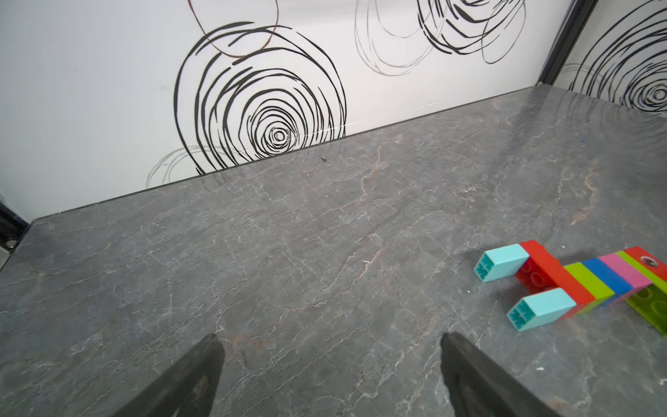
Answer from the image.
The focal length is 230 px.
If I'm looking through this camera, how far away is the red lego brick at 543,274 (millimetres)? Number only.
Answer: 218
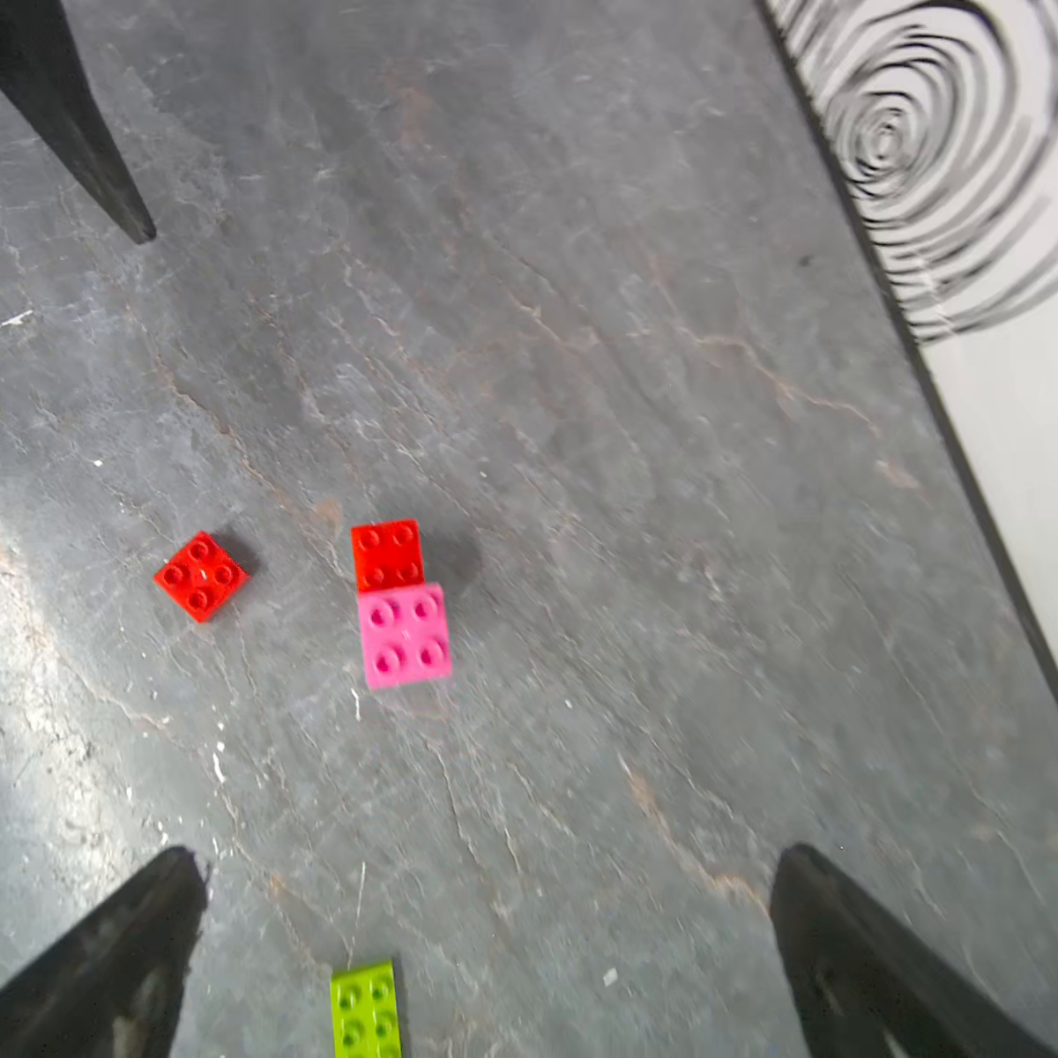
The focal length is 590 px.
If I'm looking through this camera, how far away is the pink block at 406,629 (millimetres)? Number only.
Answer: 220
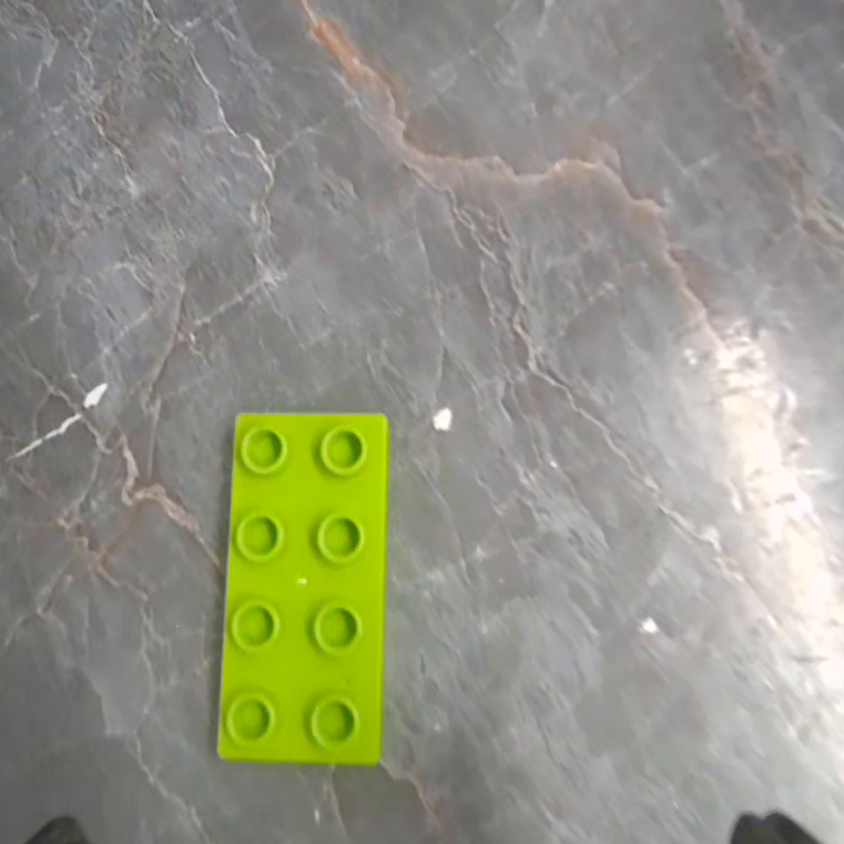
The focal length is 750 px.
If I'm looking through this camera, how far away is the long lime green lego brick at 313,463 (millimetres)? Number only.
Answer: 151
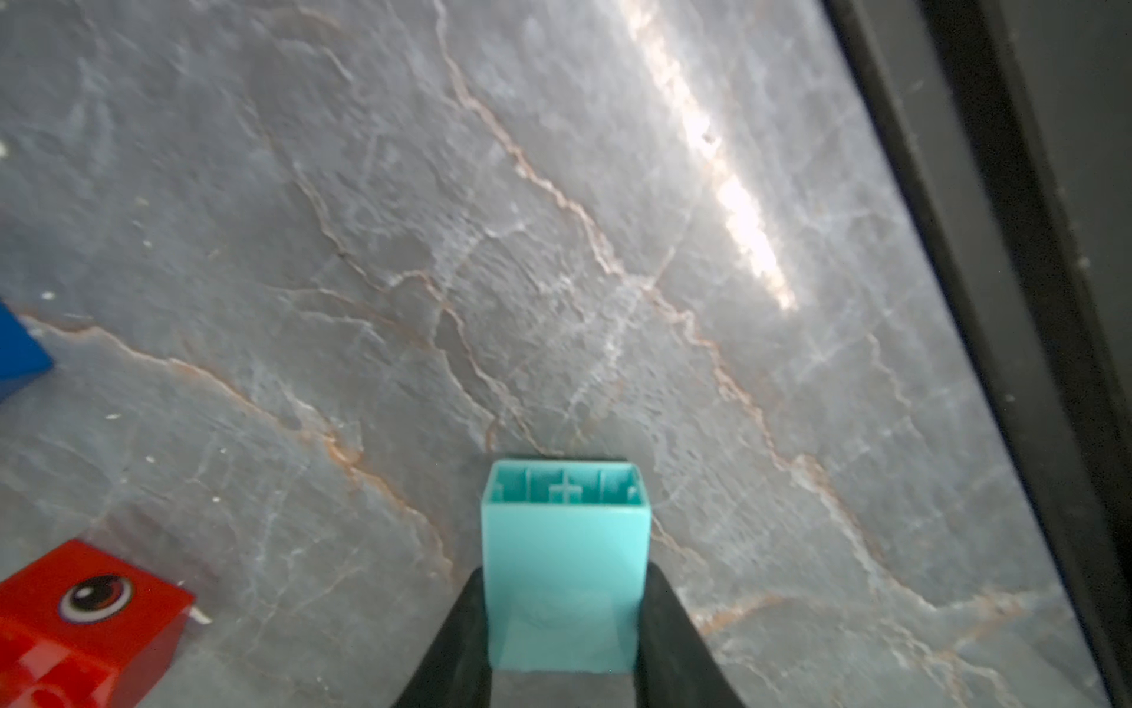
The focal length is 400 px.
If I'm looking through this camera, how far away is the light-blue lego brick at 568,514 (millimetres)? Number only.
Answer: 76
